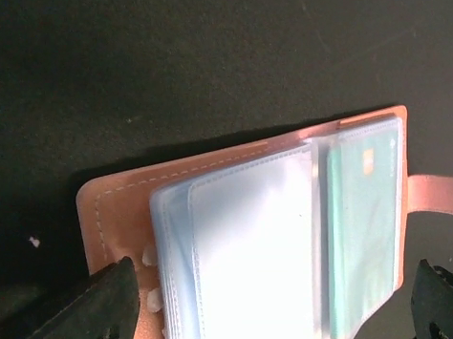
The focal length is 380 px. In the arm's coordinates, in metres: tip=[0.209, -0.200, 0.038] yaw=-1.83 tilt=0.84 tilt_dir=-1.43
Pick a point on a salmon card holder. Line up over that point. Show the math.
Salmon card holder: at (275, 233)
Spot straight below the gripper: (223, 258)
Error right in the image ≈ 0.021 m
Error up in the image ≈ 0.002 m
Image right, in the arm's axes = (cos(yaw), sin(yaw)) = (cos(-1.83), sin(-1.83)) = (-0.256, -0.967)
Image up, in the arm's axes = (-sin(yaw), cos(yaw)) = (0.967, -0.256)
Move = error right × image right + error up × image up = 0.021 × (-0.256, -0.967) + 0.002 × (0.967, -0.256) = (-0.003, -0.021) m
Goal = tip + move = (0.209, -0.200) + (-0.003, -0.021) = (0.206, -0.221) m
Length of the move = √((-0.003)² + (-0.021)²) = 0.021 m
Lined up to begin with (within 0.02 m)? 0.021 ≥ 0.02, so no
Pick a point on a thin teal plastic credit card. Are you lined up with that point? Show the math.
Thin teal plastic credit card: at (364, 156)
Spot straight below the gripper: (223, 258)
Error right in the image ≈ 0.075 m
Error up in the image ≈ 0.022 m
Image right, in the arm's axes = (cos(yaw), sin(yaw)) = (cos(-1.83), sin(-1.83)) = (-0.256, -0.967)
Image up, in the arm's axes = (-sin(yaw), cos(yaw)) = (0.967, -0.256)
Move = error right × image right + error up × image up = 0.075 × (-0.256, -0.967) + 0.022 × (0.967, -0.256) = (0.002, -0.078) m
Goal = tip + move = (0.209, -0.200) + (0.002, -0.078) = (0.211, -0.278) m
Length of the move = √(0.002² + (-0.078)²) = 0.078 m
Lined up (within 0.02 m)? 0.078 ≥ 0.02, so no
